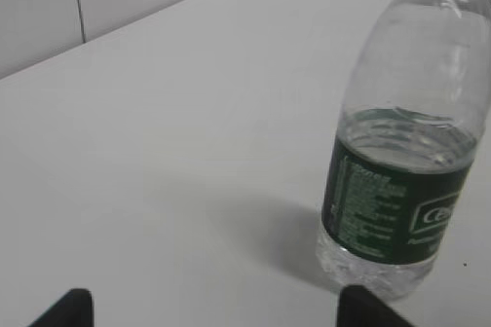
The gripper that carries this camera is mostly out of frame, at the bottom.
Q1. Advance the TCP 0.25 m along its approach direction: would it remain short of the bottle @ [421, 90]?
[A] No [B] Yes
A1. A

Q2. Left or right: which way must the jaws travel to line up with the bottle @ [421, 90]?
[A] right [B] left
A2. A

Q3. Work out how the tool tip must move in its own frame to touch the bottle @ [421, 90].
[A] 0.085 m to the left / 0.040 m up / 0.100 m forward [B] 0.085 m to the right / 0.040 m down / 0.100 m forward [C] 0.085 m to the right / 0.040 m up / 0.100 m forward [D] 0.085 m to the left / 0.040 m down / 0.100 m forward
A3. C

